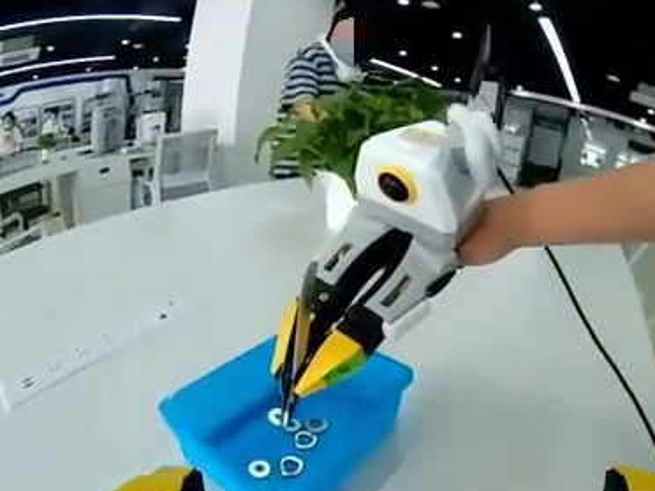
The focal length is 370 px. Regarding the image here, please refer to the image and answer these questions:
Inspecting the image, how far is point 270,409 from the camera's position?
0.30 metres

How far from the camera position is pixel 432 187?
0.20 metres

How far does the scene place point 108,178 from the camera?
84.76 inches

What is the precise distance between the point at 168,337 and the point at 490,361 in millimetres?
373

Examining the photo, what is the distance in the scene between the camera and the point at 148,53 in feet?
16.11

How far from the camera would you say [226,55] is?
9.534 feet

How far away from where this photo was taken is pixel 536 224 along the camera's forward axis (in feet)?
0.81

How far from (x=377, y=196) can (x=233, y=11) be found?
3.43 metres

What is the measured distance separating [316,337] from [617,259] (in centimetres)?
101.3

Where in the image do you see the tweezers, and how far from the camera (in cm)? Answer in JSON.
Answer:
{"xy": [286, 389], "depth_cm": 21.8}

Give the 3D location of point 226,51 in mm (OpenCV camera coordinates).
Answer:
(-956, -1719, 2902)

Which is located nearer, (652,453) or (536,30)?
(652,453)

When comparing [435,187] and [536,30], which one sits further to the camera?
[536,30]

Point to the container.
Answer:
(358, 412)

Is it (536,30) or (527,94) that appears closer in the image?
(536,30)

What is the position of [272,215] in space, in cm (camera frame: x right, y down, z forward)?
(-13.5, -7.4, 89.7)

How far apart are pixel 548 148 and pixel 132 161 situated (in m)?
5.79

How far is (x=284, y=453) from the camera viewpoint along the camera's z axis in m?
0.25

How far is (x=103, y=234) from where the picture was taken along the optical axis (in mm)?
744
